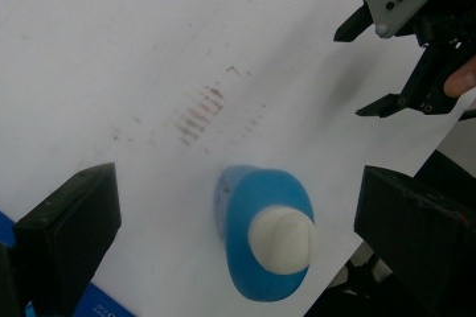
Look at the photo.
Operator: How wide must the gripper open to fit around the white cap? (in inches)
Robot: 1.2 inches
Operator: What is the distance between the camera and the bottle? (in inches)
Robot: 5.5 inches
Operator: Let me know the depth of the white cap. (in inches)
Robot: 5.1 inches
